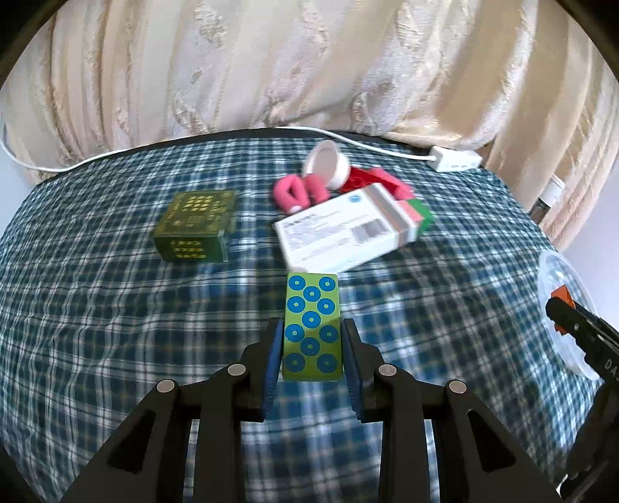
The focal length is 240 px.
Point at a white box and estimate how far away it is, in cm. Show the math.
Position in the image: (364, 224)
Opposite edges: (283, 257), (402, 208)
Apparent size = sqrt((402 - 283)**2 + (257 - 208)**2) = 129 px
True size ~ 10.2 cm
Depth = focal length * true size / apparent size = 240 * 10.2 / 129 = 19.0 cm
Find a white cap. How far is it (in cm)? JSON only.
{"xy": [325, 159], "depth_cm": 25.3}
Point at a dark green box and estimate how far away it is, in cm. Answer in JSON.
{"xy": [194, 228], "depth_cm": 17.1}
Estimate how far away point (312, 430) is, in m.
0.119
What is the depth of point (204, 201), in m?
0.195
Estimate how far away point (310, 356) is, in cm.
10.7
